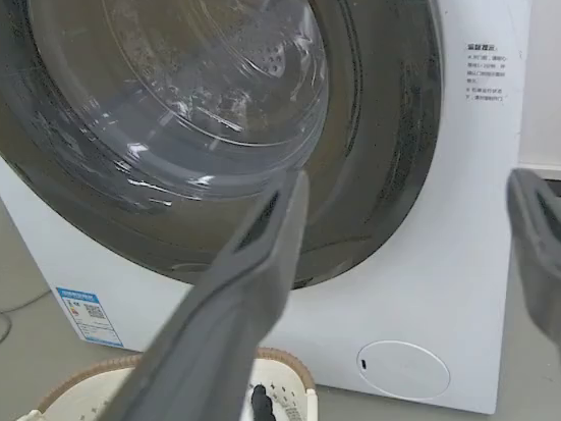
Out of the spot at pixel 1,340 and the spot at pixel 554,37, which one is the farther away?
the spot at pixel 1,340

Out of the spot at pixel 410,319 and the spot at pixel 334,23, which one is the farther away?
the spot at pixel 410,319

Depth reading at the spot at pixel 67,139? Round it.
22 inches

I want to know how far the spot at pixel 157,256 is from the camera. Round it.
23 inches

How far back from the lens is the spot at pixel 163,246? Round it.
22 inches

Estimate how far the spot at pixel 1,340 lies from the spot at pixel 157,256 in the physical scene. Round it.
20 inches

